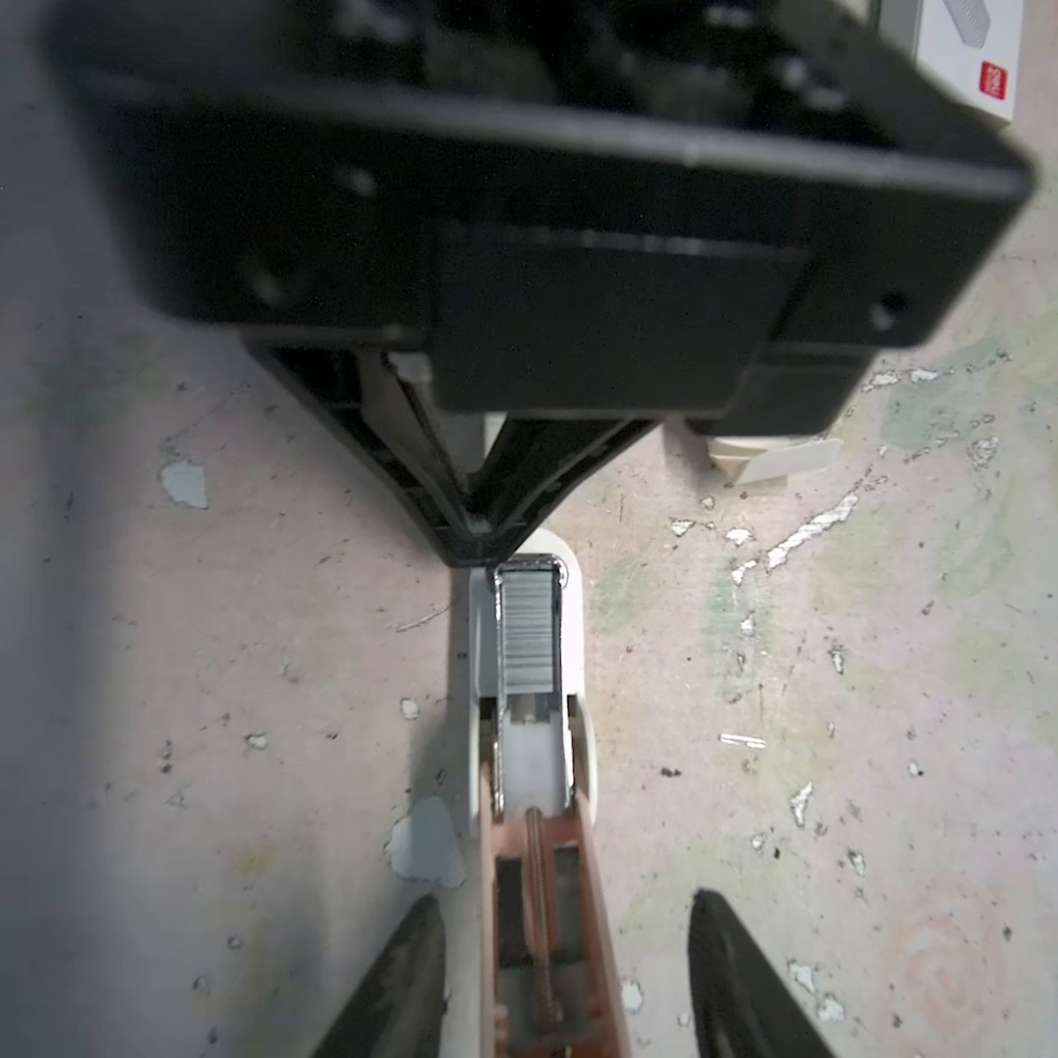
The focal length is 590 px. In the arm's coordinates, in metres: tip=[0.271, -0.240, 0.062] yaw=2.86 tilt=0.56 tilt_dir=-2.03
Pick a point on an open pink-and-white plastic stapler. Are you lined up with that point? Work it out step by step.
Open pink-and-white plastic stapler: at (534, 763)
Spot straight below the gripper: (545, 864)
Error right in the picture ~ -0.001 m
Error up in the picture ~ 0.015 m
Picture right, in the arm's axes = (cos(yaw), sin(yaw)) = (cos(2.86), sin(2.86)) = (-0.961, 0.278)
Picture up, in the arm's axes = (-sin(yaw), cos(yaw)) = (-0.278, -0.961)
Move = error right * picture right + error up * picture up = -0.001 * (-0.961, 0.278) + 0.015 * (-0.278, -0.961) = (-0.003, -0.015) m
Goal = tip + move = (0.271, -0.240) + (-0.003, -0.015) = (0.268, -0.255) m
Length of the move = sqrt((-0.003)**2 + (-0.015)**2) = 0.015 m
Lined up (within 0.02 m)? 0.015 < 0.02, so yes
